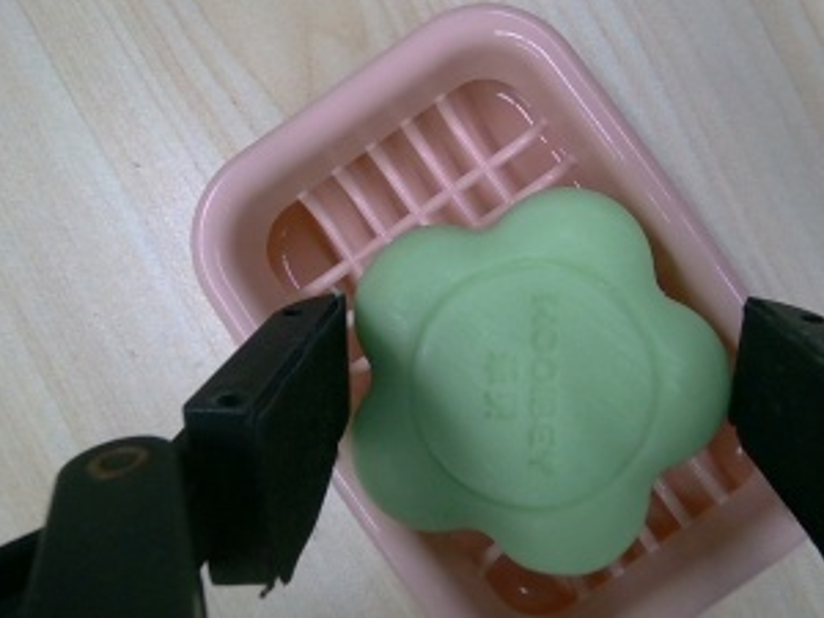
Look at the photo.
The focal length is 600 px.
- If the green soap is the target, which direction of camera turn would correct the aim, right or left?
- right
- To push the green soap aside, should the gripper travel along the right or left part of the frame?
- right
